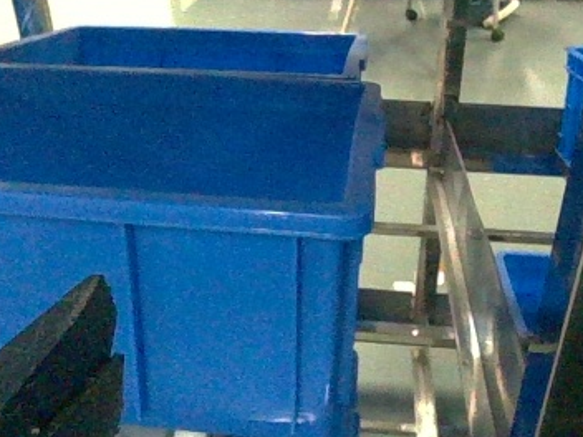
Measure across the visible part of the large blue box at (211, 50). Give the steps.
Physical size ≈ 47.2 cm
Edges: (16, 42), (367, 57)
Apparent size = √((367 - 16)² + (57 - 42)²) = 351 px
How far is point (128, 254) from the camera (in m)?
0.384
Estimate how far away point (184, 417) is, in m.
0.430
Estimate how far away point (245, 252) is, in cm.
37.9
